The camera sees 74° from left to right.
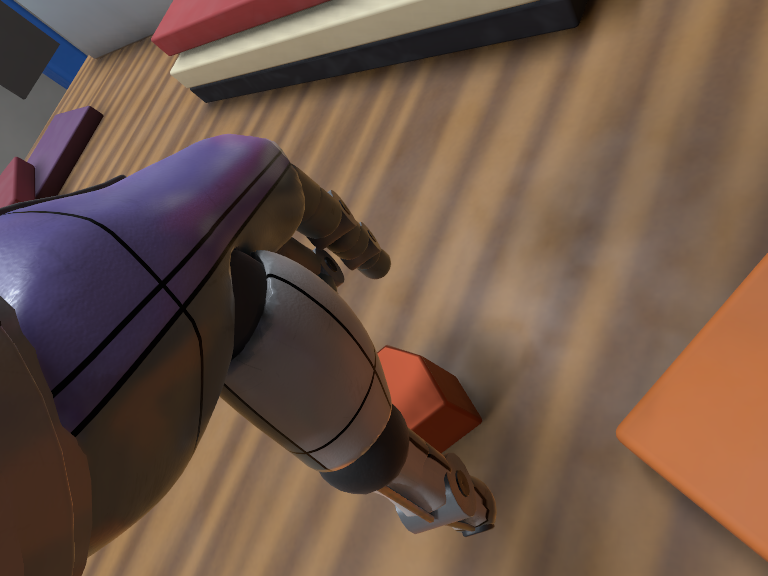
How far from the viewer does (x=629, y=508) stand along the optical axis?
0.19 metres

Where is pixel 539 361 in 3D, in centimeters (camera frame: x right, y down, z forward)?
(7.2, 3.4, 23.3)

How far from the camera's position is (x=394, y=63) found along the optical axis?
39.3 cm

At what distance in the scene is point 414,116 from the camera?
1.172 feet

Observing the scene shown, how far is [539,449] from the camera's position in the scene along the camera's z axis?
217 mm

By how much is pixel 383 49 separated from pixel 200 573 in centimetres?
37.4

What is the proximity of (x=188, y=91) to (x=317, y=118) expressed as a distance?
288 millimetres

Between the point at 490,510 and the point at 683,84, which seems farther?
the point at 683,84

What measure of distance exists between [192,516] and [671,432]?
0.922 ft

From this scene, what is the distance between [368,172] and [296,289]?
282 mm

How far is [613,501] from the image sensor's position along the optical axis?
194 mm

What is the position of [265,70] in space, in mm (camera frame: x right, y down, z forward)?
(-110, -202, 470)

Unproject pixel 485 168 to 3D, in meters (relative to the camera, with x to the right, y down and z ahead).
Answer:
(0.060, -0.071, 0.300)

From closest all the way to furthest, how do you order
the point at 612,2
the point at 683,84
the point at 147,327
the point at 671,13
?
the point at 147,327 < the point at 683,84 < the point at 671,13 < the point at 612,2

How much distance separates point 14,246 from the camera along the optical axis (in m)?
0.06

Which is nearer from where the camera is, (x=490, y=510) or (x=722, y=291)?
(x=490, y=510)

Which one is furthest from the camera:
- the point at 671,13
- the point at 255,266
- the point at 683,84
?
the point at 671,13

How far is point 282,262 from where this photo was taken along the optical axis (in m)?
0.09

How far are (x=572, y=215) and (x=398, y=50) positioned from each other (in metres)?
0.20

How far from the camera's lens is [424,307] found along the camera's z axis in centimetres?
28.3

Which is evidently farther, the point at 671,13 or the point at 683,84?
the point at 671,13

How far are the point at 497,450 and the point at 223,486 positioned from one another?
0.595 ft

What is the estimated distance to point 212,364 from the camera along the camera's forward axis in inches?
2.95
